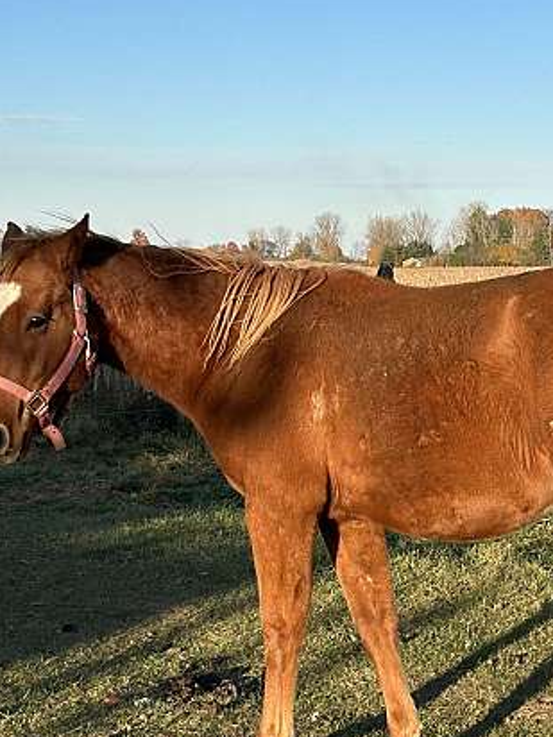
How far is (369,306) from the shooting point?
15.3ft

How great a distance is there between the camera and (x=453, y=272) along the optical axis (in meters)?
37.1

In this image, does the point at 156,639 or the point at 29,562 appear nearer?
the point at 156,639

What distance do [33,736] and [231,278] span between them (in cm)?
236

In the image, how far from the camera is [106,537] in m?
9.40

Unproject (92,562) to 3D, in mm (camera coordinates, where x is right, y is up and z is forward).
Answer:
(-1401, -1486, 8610)

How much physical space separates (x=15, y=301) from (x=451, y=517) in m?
1.99

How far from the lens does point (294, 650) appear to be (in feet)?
15.4

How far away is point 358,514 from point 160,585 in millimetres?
3691

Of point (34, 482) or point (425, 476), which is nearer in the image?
point (425, 476)

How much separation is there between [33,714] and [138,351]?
1.98 meters

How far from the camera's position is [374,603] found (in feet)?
15.6

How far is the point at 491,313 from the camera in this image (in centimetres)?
432

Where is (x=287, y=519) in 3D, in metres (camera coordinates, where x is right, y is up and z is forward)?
(0.04, -0.62, 4.55)

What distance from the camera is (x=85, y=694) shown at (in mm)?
5813

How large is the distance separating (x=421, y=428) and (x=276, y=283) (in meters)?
0.99

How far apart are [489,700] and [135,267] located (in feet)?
9.18

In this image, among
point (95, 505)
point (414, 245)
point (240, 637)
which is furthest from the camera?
point (414, 245)

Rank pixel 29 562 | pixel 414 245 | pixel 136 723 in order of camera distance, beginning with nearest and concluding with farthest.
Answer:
1. pixel 136 723
2. pixel 29 562
3. pixel 414 245

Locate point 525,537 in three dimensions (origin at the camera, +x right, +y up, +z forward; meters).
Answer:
(2.05, -1.39, 9.03)

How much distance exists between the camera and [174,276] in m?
4.99

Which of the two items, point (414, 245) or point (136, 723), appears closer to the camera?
point (136, 723)

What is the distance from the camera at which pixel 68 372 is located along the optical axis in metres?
4.83
